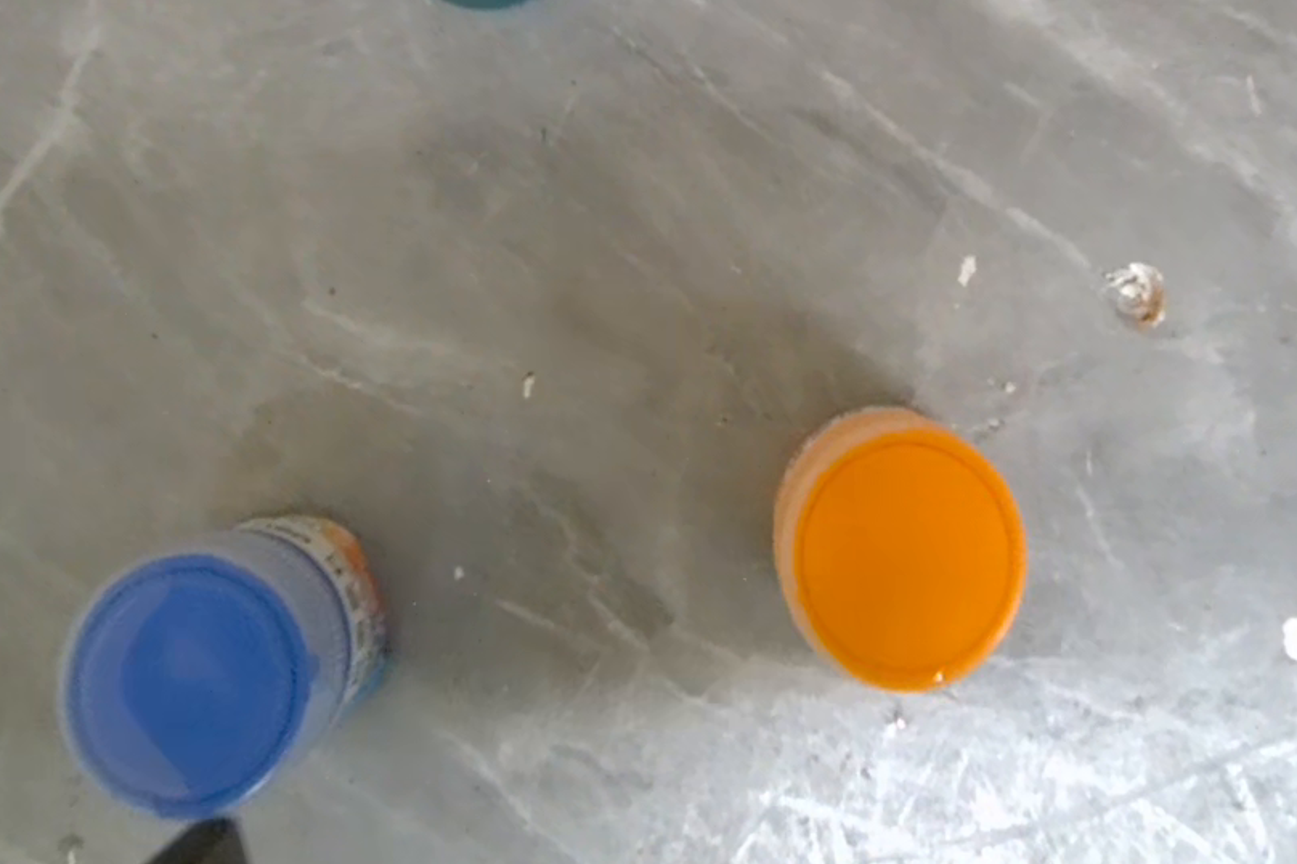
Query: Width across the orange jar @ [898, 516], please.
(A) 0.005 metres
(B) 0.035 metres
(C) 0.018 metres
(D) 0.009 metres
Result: B
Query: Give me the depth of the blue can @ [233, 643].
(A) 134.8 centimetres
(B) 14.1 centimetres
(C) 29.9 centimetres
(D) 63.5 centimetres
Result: B
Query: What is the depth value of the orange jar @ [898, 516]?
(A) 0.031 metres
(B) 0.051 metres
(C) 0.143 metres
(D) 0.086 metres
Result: C
